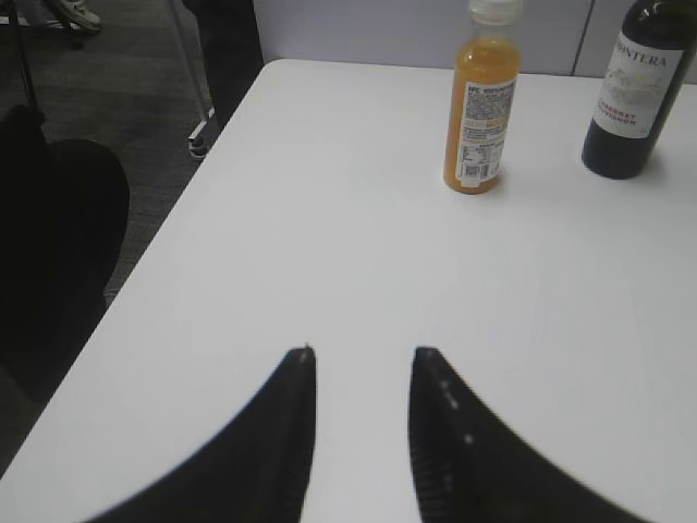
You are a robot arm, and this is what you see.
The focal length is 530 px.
In this picture, how far from the camera is the orange juice bottle located at (479, 110)? Measure in cm. Answer in JSON.
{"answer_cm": 45}
So which is further, the surface at (632, 98) or the surface at (170, 147)? Answer in JSON.
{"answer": "surface at (170, 147)"}
Estimate how far from the lens the surface at (204, 306) is. Measure in cm. Answer in JSON.
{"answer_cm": 43}
Tell me the distance between the camera and the surface at (569, 94). Measure in cm. Answer in JSON.
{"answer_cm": 63}
